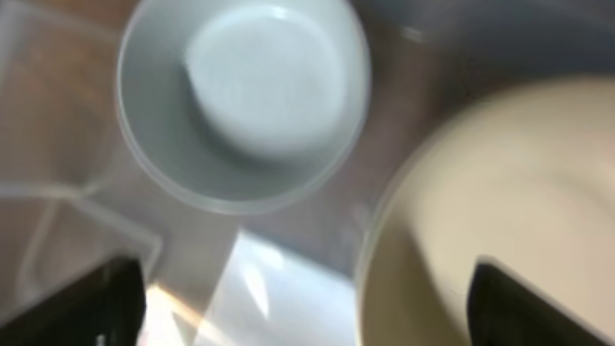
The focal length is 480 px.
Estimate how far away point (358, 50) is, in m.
0.223
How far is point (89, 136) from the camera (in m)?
0.304
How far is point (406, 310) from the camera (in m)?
0.206
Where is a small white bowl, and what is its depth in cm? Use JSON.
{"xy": [243, 72], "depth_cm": 27.8}
